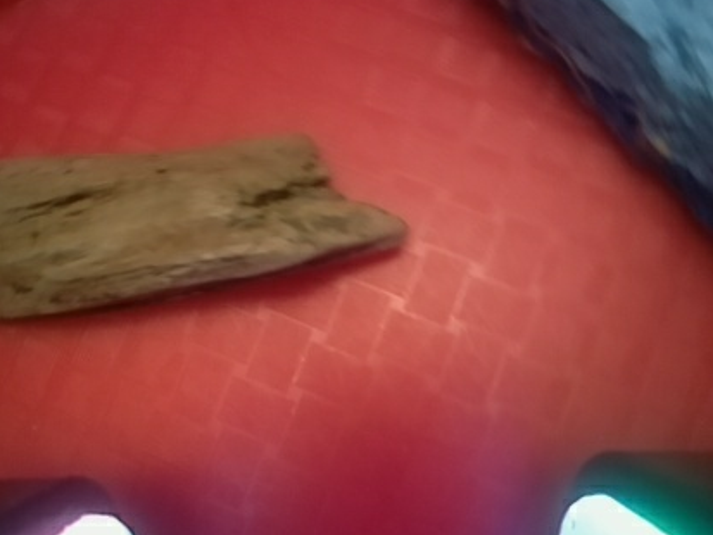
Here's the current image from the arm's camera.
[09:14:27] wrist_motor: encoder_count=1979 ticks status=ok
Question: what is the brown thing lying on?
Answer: the brown piece of wood is lying on a red surface with a woven-looking pattern.

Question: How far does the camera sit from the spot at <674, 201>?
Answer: 0.085 metres

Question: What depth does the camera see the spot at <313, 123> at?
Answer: 0.090 metres

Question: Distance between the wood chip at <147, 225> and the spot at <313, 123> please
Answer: 0.031 metres

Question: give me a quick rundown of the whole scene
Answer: a weathered piece of brown wood with a jagged end lies on a red, woven-textured surface. a rough blue-grey object pokes in at the top right corner, and two dark gripper tips with bright glare show at the bottom corners. the picture is a bit blurry.

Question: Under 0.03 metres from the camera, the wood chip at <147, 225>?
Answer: nope

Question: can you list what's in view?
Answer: piece of wood, rough blue-grey object, red surface, gripper tips

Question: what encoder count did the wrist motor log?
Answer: the wrist motor logged an encoder count of 1979 ticks.

